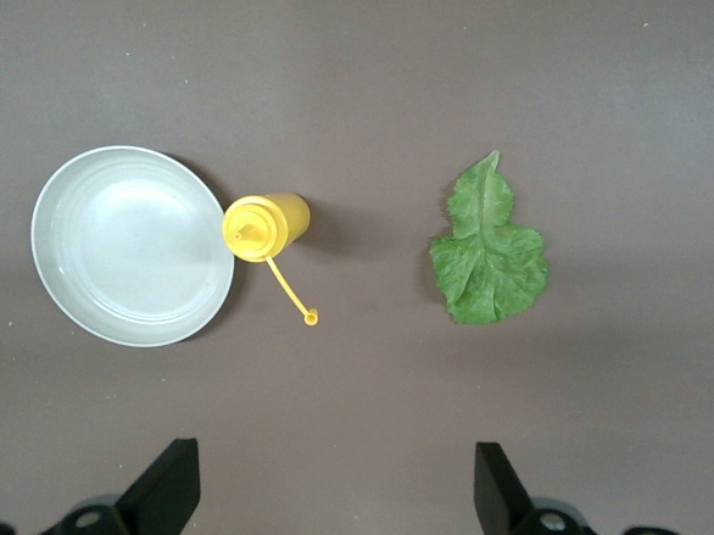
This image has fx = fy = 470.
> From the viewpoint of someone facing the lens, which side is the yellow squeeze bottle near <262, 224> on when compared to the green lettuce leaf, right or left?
Right.
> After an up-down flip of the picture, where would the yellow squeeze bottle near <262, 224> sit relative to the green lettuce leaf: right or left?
Left.
